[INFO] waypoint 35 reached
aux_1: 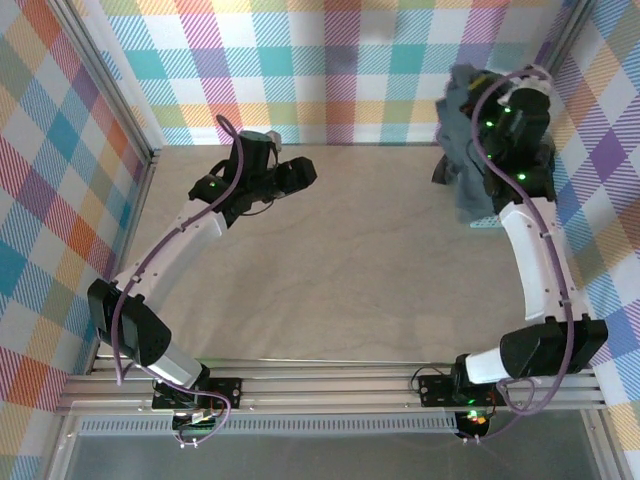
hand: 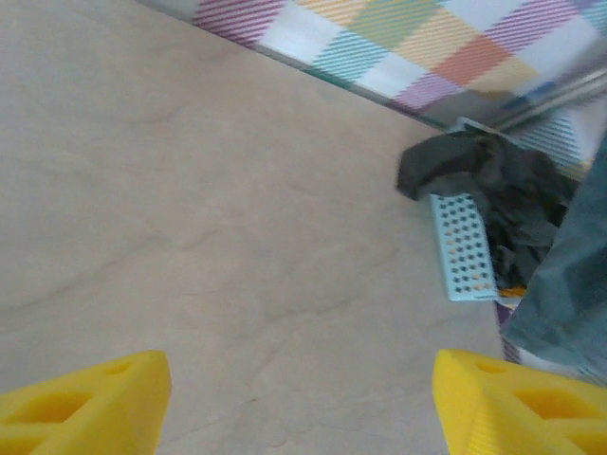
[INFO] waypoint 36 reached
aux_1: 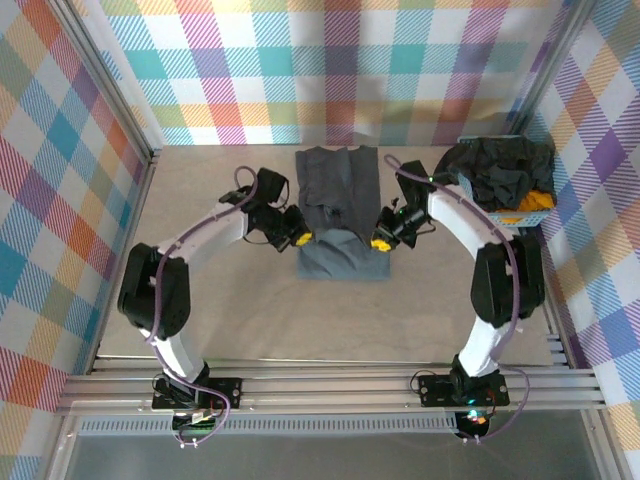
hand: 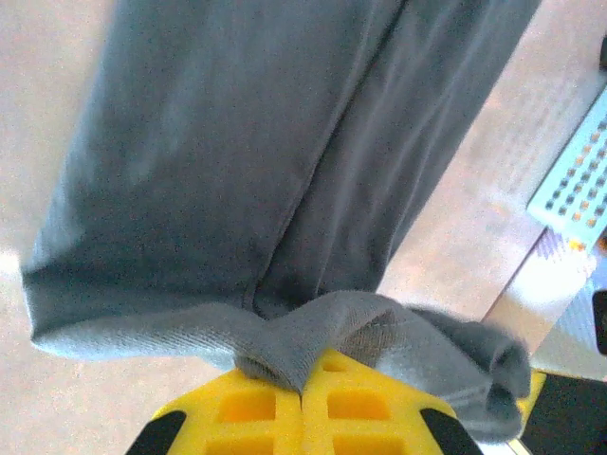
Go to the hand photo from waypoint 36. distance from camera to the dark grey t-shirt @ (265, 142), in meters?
0.181 m
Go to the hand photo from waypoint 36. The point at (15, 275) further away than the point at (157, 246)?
No
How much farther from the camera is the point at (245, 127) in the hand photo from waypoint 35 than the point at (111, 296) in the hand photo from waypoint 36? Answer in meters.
0.282 m
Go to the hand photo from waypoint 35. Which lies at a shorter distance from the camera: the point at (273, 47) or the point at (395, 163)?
The point at (273, 47)
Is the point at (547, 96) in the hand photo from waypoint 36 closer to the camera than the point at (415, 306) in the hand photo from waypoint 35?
Yes
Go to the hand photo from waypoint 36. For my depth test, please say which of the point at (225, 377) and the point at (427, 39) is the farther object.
The point at (427, 39)
